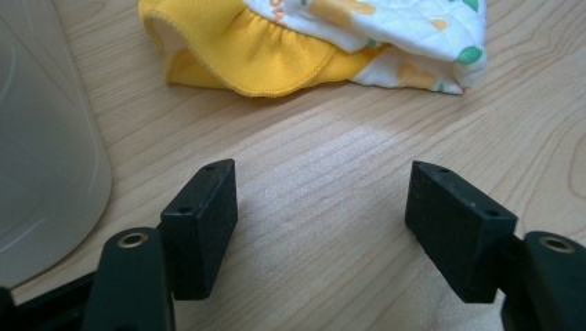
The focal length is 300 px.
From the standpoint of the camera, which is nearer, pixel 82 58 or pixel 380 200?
pixel 380 200

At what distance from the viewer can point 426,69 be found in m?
0.131

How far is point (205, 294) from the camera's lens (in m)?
0.069

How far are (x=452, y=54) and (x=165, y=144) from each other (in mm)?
119

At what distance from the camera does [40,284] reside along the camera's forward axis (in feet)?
0.311

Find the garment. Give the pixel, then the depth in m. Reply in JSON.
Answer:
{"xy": [325, 42], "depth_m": 0.126}

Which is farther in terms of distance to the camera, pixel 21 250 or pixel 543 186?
pixel 543 186

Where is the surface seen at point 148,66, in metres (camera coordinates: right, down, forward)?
(-0.070, -0.048, 0.144)

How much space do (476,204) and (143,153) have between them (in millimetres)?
115

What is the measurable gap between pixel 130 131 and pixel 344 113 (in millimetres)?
91

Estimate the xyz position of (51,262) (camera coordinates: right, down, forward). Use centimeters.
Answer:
(-7.5, 3.0, 9.3)

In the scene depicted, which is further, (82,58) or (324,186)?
(82,58)

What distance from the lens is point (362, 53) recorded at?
0.431 ft

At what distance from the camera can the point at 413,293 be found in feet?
0.313

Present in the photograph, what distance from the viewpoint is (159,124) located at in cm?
12.7

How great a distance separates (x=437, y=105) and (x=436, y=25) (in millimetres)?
34

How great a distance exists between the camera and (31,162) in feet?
0.238

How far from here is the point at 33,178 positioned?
0.244 feet
